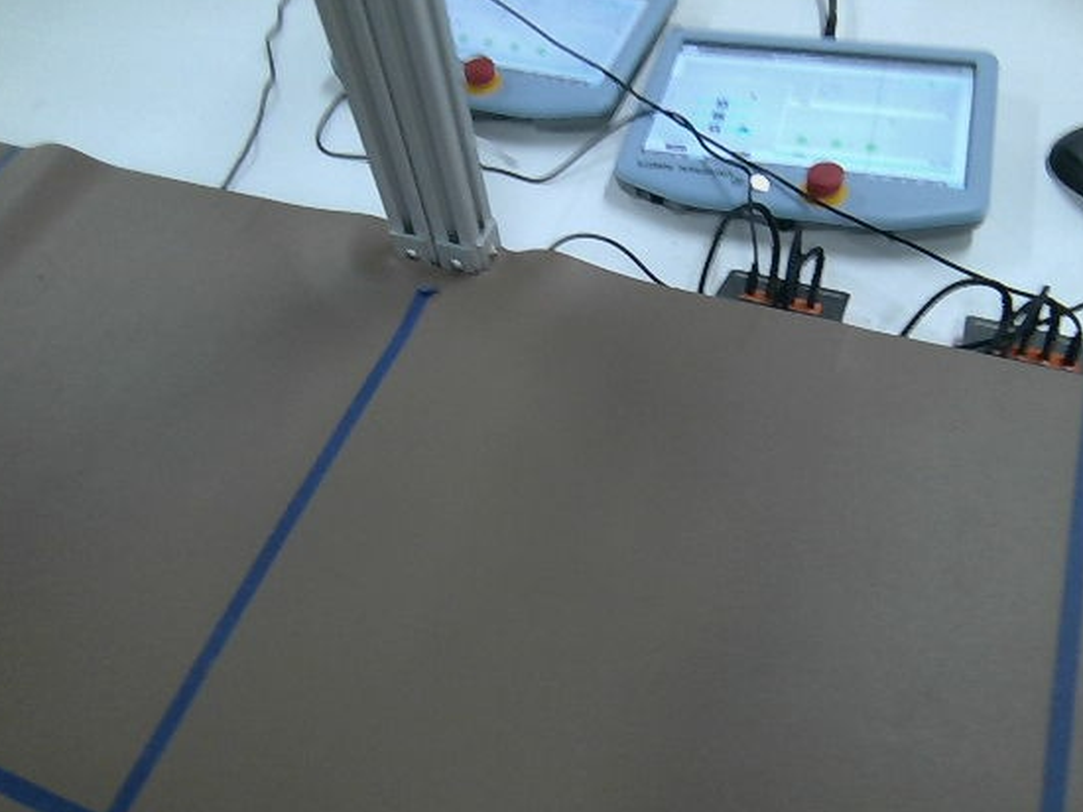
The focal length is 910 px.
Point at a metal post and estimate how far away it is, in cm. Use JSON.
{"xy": [384, 16], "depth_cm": 45.7}
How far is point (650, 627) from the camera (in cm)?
45.2
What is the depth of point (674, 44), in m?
0.852
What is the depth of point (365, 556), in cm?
49.0
